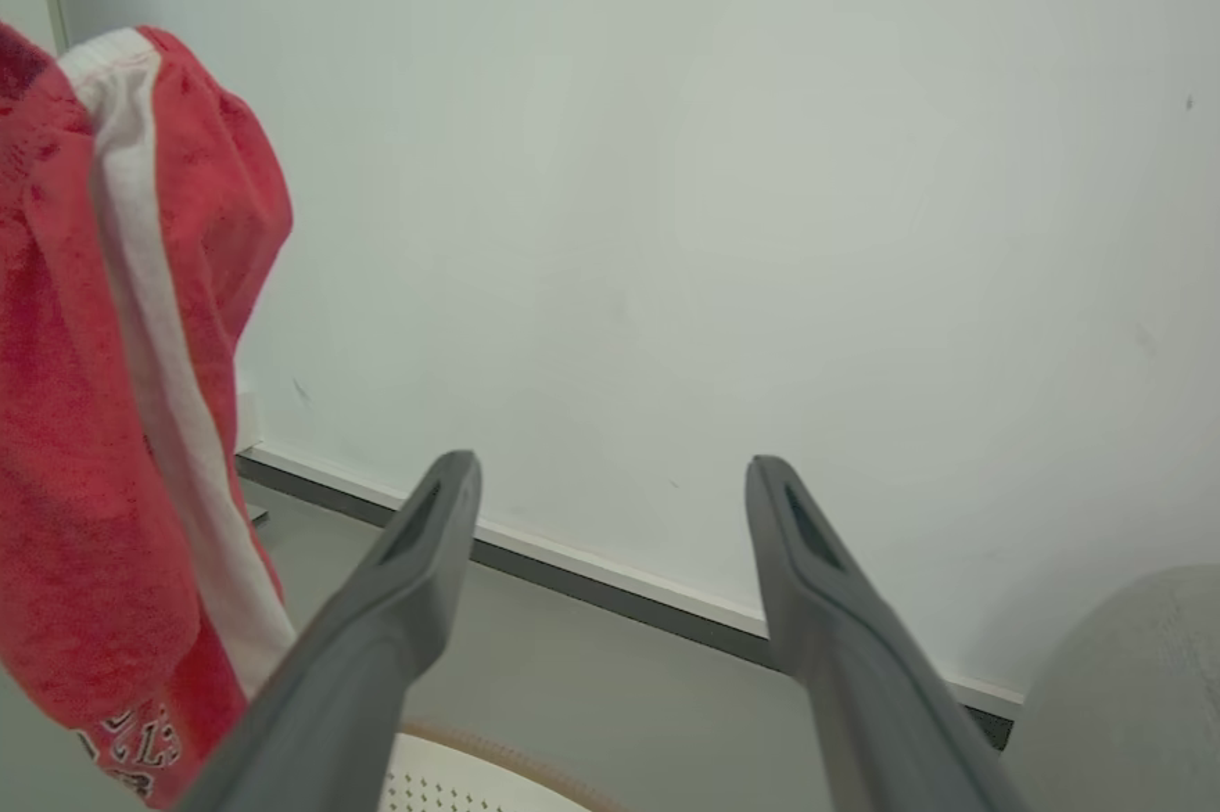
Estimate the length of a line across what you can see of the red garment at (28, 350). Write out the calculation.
True size ≈ 17.8 cm
Endpoints: (26, 42), (31, 698)
Apparent size = √((31 − 26)² + (698 − 42)²) = 656 px
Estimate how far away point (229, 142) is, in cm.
18.7
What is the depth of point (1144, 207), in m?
0.464
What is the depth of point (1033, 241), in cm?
50.2
